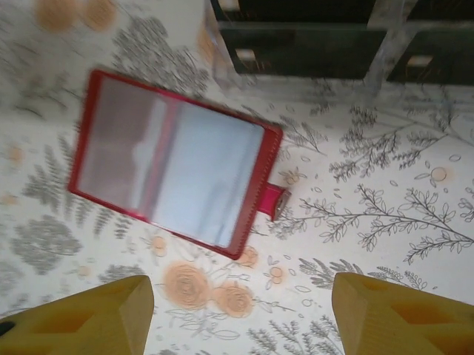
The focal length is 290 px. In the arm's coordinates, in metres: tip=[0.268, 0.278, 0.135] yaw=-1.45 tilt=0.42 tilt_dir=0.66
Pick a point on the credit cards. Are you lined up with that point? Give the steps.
Credit cards: pixel (296, 50)
Spot straight below the gripper: (277, 213)
Offset right in the picture ≈ 0.014 m
Offset up in the picture ≈ 0.102 m
Picture right, in the arm's axes = (cos(yaw), sin(yaw)) = (cos(-1.45), sin(-1.45)) = (0.121, -0.993)
Picture up, in the arm's axes = (-sin(yaw), cos(yaw)) = (0.993, 0.121)
Move = offset right × picture right + offset up × picture up = 0.014 × (0.121, -0.993) + 0.102 × (0.993, 0.121) = (0.103, -0.002) m
Target = tip + move = (0.268, 0.278) + (0.103, -0.002) = (0.371, 0.276) m
Length of the move = √(0.103² + (-0.002)²) = 0.103 m
Lined up (within 0.02 m)? 0.103 ≥ 0.02, so no
